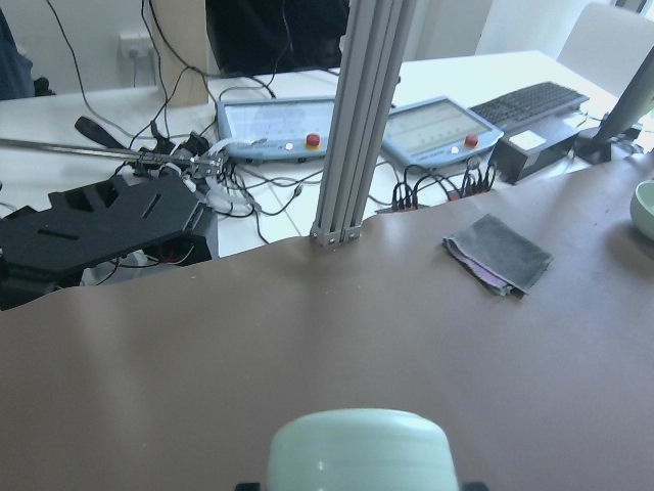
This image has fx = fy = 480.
Looking at this photo, is the spot at <319, 371> farther from the camera than the spot at <633, 247>? (yes/no) Answer: No.
Find the distance between the spot at <192, 327> and the camera. Answer in metres. Answer: Approximately 0.549 m.
I need to know which is nearer the camera, the spot at <289, 142> or the spot at <424, 351>. Answer: Closer: the spot at <424, 351>
distance from the spot at <521, 151> to the spot at <424, 351> (metres)? Answer: About 0.637 m, straight-line.
Measured from the camera, is the spot at <521, 151> farther than the spot at <393, 219>? (yes/no) Answer: Yes.
How far is the spot at <319, 371> away from the spot at <289, 142> (metres)? Answer: It comes to 0.585 m.
